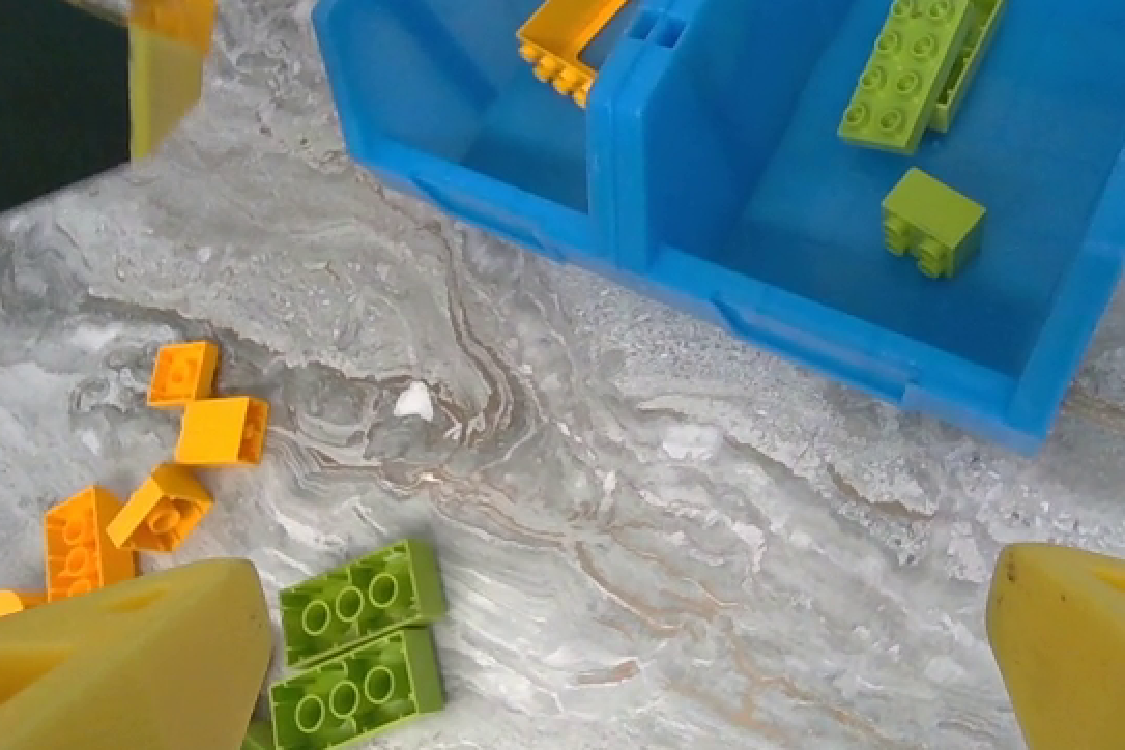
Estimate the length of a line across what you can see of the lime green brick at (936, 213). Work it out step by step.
Real size ≈ 2.8 cm
Opposite edges: (914, 254), (951, 189)
Size in pixels = √((951 − 914)² + (254 − 189)²) = 75 px
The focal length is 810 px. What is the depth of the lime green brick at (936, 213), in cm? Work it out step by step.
Depth = focal length × real size / size in pixels = 810 × 2.8 / 75 = 30.2 cm
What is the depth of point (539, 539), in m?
0.332
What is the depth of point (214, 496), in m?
0.394
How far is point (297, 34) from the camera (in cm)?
50.9
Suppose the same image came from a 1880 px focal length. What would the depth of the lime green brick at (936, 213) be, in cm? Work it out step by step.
Depth = focal length × real size / size in pixels = 1880 × 2.8 / 75 = 70.2 cm
